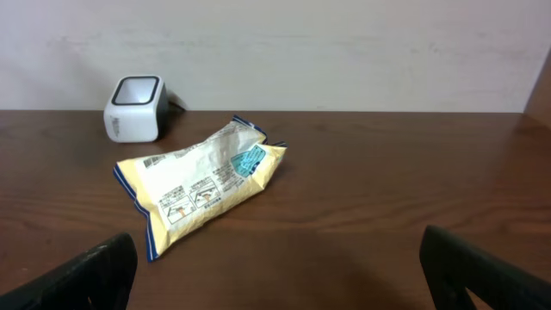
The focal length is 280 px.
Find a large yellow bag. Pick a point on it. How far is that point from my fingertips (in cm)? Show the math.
Where the fingertips would meet: at (272, 256), depth ≈ 9.5 cm
Large yellow bag: at (184, 184), depth ≈ 31.7 cm
Forward = object depth - fingertip depth = 31.7 - 9.5 = 22.2 cm
Right of the fingertips ≈ -10.0 cm
Down from the fingertips ≈ 0.0 cm
Distance = √(forward² + right² + down²) = √(22.2² + (-10.0)² + 0.0²) = 24.3 cm
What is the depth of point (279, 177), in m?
0.400
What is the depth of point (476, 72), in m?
0.552
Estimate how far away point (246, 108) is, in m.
0.603
